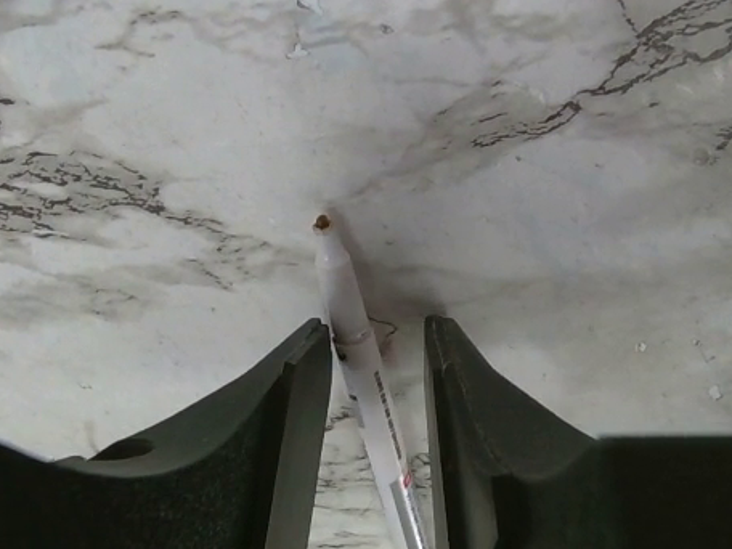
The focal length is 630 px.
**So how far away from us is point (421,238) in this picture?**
13.8 cm

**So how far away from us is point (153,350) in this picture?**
17.1 cm

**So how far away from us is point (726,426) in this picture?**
15.3 cm

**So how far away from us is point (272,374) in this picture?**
10.5 cm

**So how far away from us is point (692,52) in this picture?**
10.6 cm

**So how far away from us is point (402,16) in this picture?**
11.2 cm

